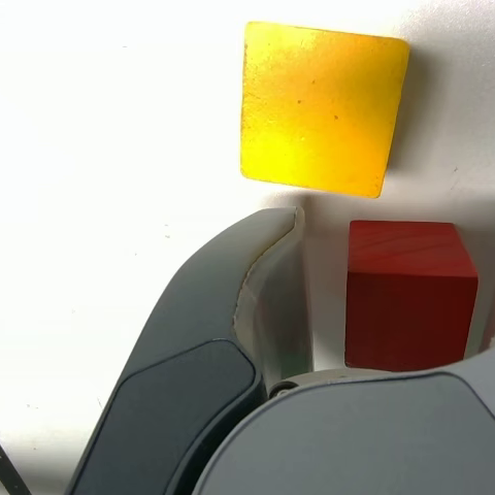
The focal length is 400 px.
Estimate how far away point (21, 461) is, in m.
0.278
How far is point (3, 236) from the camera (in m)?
0.189
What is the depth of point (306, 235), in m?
0.166
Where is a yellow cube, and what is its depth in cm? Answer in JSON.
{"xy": [321, 108], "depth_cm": 10.4}
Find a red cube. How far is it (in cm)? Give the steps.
Pixel: (410, 293)
Edges: (347, 294), (475, 298)
Size in the image = √((475 - 347)² + (298 - 294)²) = 128 px
Actual size ≈ 3.7 cm
Depth = focal length · actual size / size in the image = 400 · 3.7 / 128 = 11.6 cm
